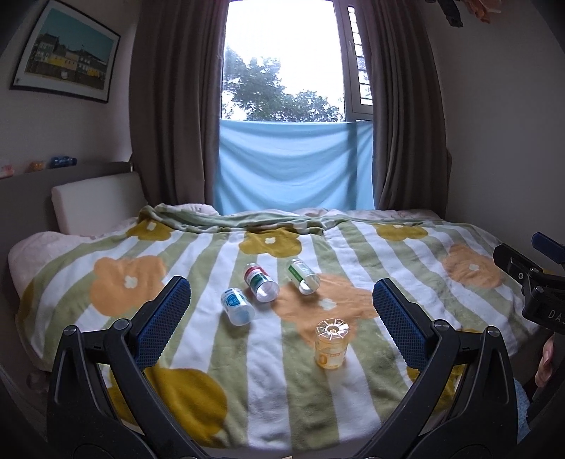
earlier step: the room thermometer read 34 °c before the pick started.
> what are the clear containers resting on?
they're on the striped blanket with big flowers on the bed.
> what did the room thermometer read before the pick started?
it read 34 °c.
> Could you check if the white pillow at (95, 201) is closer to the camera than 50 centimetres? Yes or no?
No
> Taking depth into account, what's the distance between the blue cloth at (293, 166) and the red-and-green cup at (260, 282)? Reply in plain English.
The distance separating the blue cloth at (293, 166) and the red-and-green cup at (260, 282) is roughly 102.3 centimetres.
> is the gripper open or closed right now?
the gripper is open.
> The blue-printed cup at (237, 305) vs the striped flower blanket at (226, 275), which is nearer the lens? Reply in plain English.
The blue-printed cup at (237, 305) and the striped flower blanket at (226, 275) differ in depth, and the closer of them is the blue-printed cup.
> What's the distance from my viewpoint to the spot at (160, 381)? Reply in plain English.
Along the camera's viewing axis, the spot at (160, 381) is 23.6 centimetres out.
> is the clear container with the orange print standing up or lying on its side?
it's standing upright.
